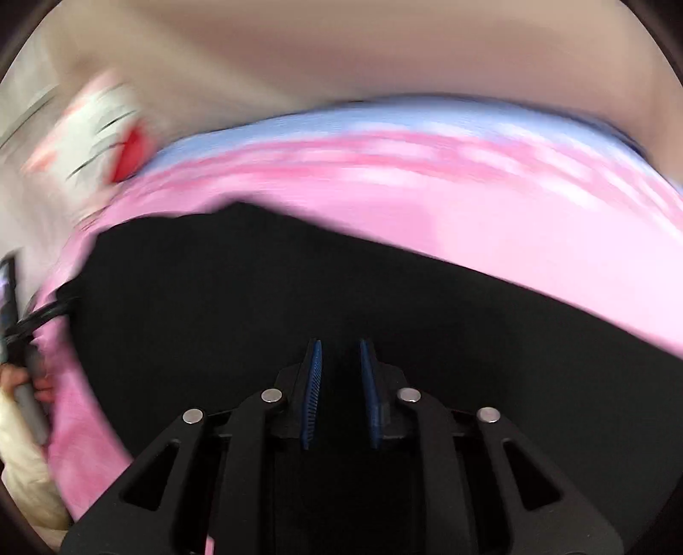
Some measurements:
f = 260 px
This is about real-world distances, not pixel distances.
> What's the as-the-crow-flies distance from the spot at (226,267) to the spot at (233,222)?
55 mm.
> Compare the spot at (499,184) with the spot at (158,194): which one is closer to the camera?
The spot at (499,184).
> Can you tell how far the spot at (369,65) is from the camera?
264 mm.
